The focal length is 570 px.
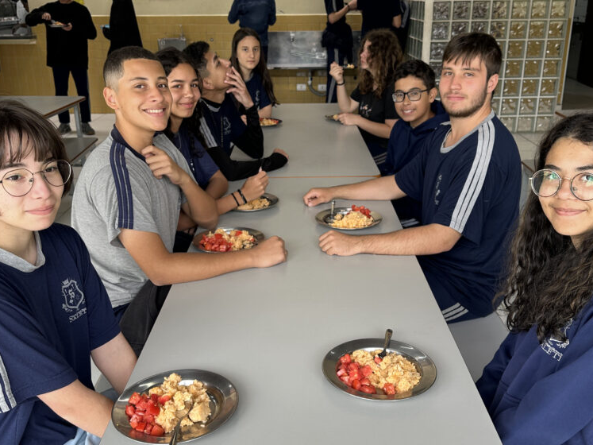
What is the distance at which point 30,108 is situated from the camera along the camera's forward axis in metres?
1.33

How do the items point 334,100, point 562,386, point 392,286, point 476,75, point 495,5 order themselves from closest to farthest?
point 562,386 < point 392,286 < point 476,75 < point 495,5 < point 334,100

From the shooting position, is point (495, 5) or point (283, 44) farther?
point (283, 44)

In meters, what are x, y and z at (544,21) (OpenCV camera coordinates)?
(2.63, -2.14, 6.04)

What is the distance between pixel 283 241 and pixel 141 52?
885 mm

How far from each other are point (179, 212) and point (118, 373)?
0.93m

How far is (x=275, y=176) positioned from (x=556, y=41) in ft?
15.1

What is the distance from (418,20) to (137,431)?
6071 mm

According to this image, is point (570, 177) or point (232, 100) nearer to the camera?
point (570, 177)

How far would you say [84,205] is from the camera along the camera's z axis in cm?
193

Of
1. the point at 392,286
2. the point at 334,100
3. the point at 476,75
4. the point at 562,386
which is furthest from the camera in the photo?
the point at 334,100

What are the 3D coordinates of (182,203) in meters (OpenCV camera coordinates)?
(-0.47, -0.08, 2.37)

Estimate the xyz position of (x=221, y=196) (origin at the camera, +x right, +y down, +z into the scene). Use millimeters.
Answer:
(-353, -122, 2711)

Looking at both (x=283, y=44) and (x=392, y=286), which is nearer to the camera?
(x=392, y=286)

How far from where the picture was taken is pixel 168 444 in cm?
113

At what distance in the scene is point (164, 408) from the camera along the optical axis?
3.97 feet

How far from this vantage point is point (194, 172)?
2.70 m

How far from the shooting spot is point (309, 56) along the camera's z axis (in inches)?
302

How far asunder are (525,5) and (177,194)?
5.17 meters

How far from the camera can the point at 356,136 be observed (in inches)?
152

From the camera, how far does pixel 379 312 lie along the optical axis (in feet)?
5.31

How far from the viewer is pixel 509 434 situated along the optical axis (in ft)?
4.06

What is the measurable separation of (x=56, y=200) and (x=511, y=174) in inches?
62.8
